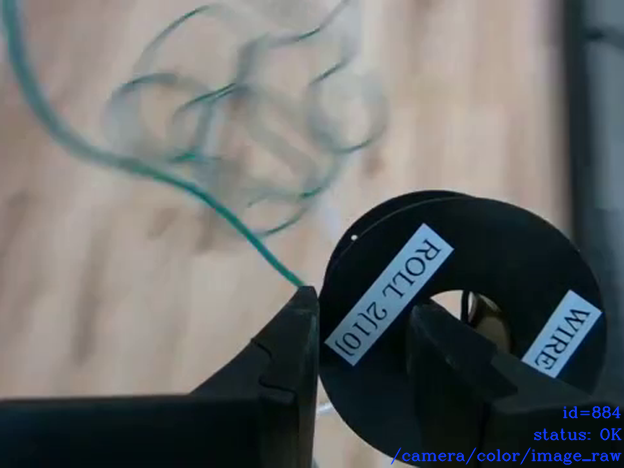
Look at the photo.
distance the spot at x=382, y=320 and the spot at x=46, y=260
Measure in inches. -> 11.1 inches
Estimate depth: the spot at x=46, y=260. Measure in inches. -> 11.7 inches
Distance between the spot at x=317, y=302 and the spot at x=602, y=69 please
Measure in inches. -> 28.5 inches
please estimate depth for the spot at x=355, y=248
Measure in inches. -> 4.1 inches
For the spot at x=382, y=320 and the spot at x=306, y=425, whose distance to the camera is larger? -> the spot at x=382, y=320
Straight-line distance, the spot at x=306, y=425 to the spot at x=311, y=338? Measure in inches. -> 0.6 inches
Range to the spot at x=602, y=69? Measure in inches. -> 24.2 inches
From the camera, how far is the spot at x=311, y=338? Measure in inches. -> 3.0 inches
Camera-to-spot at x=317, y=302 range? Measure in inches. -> 3.8 inches
